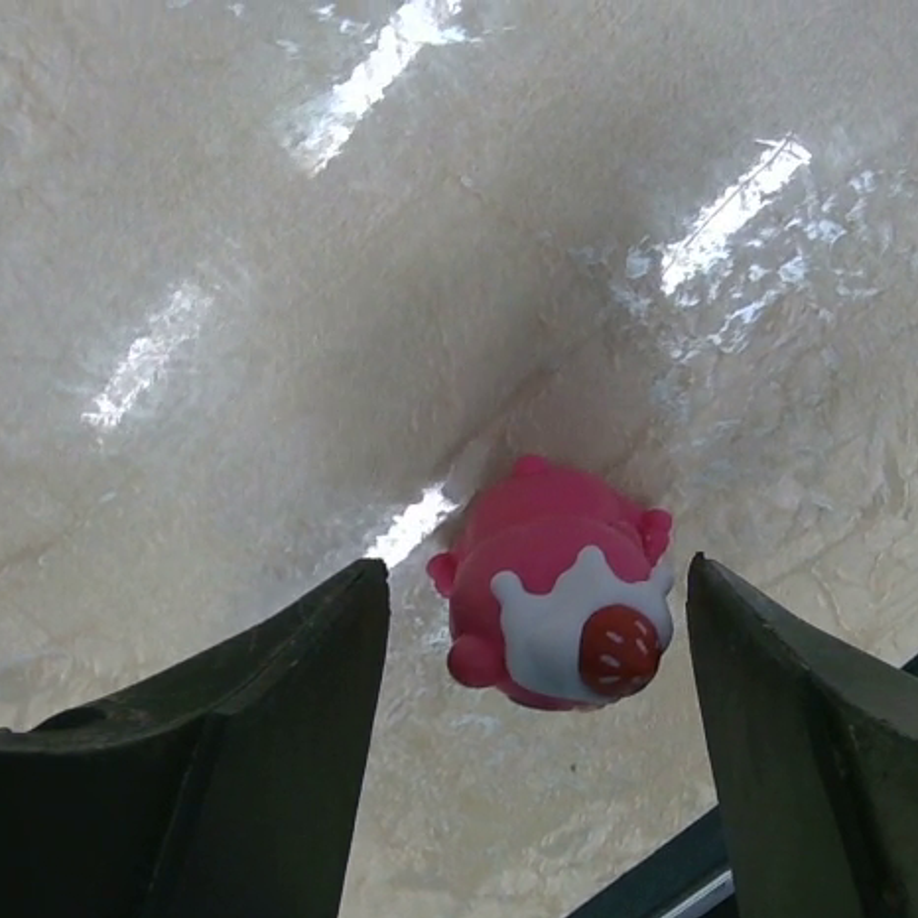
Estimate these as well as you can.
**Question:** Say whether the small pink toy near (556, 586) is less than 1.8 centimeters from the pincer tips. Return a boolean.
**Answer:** False

